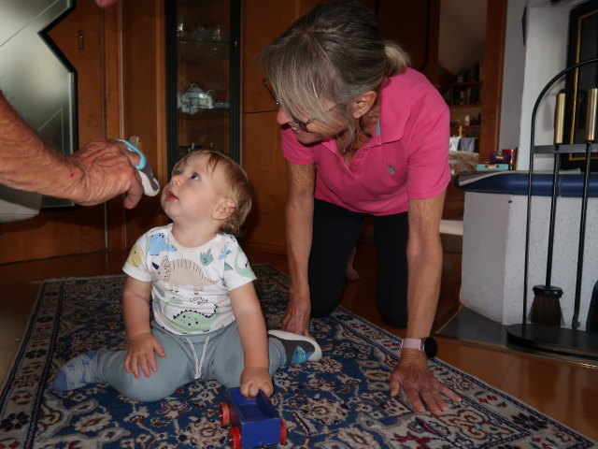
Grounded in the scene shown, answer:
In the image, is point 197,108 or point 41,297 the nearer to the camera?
point 41,297

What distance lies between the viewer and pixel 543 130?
1753 mm

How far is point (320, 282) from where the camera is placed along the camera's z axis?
5.17 ft

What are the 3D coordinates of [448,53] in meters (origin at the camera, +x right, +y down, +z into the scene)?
(2.33, -2.67, 7.62)

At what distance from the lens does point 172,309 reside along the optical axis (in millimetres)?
1052

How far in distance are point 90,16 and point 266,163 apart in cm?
122

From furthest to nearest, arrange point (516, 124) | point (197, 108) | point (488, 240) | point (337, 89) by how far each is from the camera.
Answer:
point (197, 108) > point (516, 124) > point (488, 240) > point (337, 89)

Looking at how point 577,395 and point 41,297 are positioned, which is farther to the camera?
point 41,297

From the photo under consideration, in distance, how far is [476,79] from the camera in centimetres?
845

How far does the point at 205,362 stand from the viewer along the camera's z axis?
41.9 inches

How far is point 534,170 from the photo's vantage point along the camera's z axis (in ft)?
5.62

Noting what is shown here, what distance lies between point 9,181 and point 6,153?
50 millimetres

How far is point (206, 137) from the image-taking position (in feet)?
9.34

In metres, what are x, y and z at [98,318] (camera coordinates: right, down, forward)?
(-0.63, 0.30, 1.54)

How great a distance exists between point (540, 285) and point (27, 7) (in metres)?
2.50

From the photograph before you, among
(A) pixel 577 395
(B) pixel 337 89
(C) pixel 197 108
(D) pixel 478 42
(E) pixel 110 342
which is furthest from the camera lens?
(D) pixel 478 42

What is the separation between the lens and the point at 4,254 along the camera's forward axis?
7.79 feet

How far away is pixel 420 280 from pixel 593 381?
1.64 feet

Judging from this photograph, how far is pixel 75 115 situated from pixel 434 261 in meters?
2.20

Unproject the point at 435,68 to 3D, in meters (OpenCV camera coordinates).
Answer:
(1.12, -1.27, 3.99)

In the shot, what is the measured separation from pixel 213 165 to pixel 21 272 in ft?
5.32

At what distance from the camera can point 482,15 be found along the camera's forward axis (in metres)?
6.68
